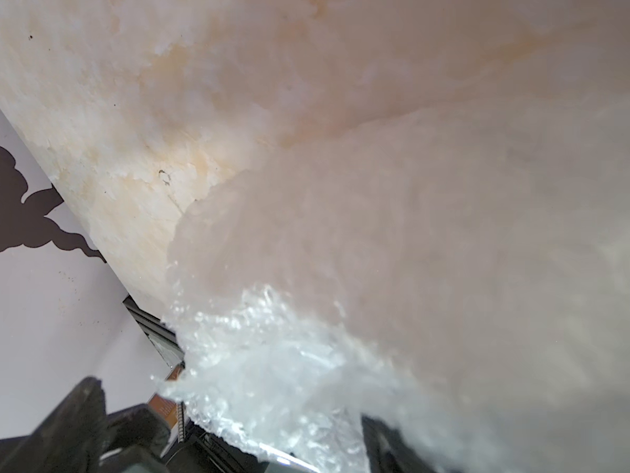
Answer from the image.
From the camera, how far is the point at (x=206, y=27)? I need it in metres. Roughly 0.146 metres.
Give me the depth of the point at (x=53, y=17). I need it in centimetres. I'd say 19.3 centimetres.
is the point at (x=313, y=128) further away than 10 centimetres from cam Yes.
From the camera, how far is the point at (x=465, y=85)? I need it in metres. Depth: 0.119 metres.
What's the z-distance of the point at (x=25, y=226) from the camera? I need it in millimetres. It's about 429 millimetres away.
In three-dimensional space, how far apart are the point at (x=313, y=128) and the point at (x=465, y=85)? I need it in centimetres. It's about 5.9 centimetres.
